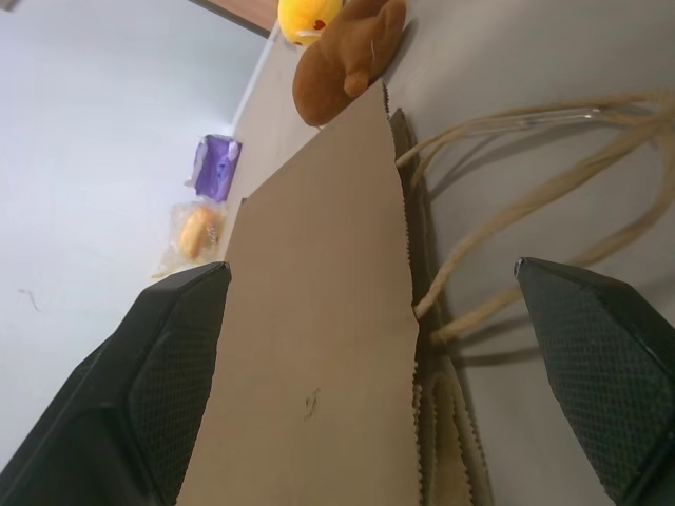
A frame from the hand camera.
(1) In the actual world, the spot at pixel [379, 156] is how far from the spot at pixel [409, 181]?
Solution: 0.8 inches.
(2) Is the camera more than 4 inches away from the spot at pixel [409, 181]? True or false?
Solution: True.
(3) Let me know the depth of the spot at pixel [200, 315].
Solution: 3.2 inches.
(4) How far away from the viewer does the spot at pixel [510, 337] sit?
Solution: 4.9 inches.
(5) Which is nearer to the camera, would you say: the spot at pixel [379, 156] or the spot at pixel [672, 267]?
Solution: The spot at pixel [672, 267].
